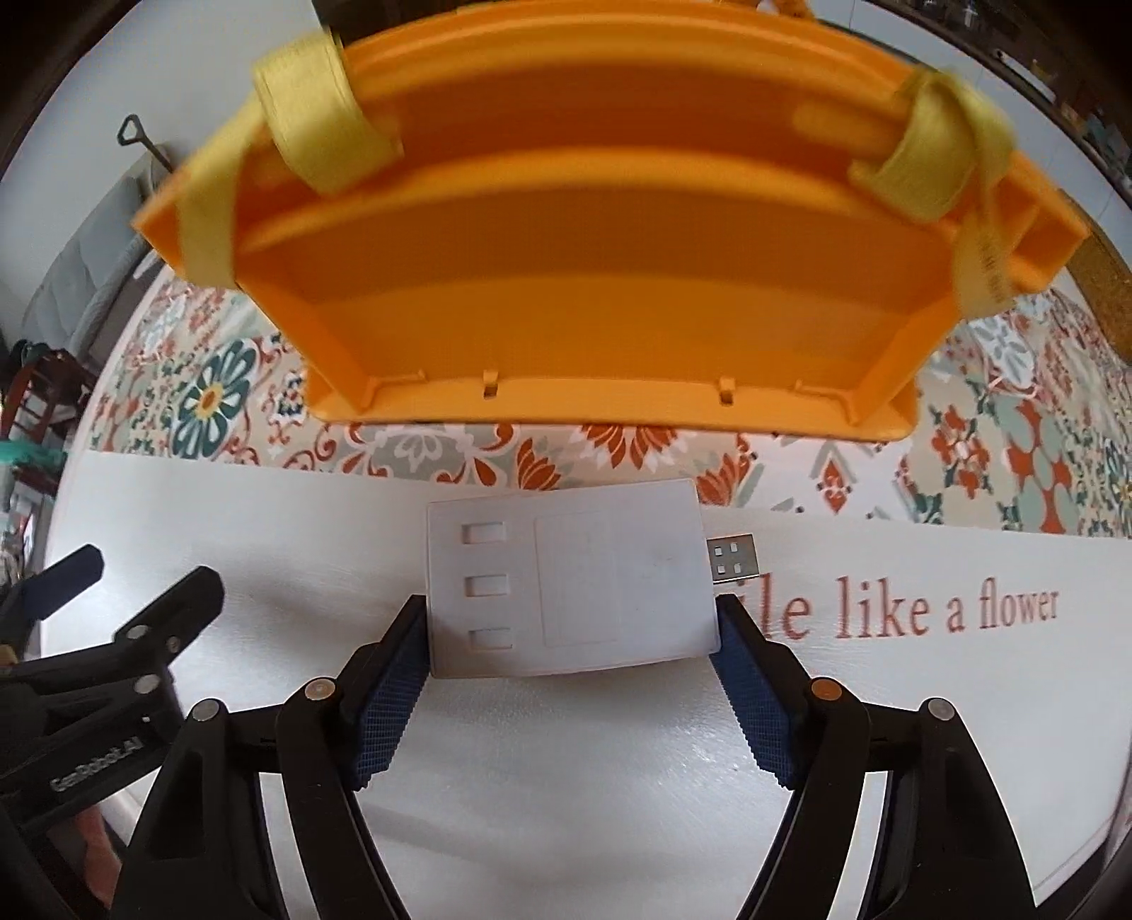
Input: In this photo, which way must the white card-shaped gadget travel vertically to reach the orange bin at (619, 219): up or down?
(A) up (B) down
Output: (A) up
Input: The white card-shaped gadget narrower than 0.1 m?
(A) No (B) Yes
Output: (B) Yes
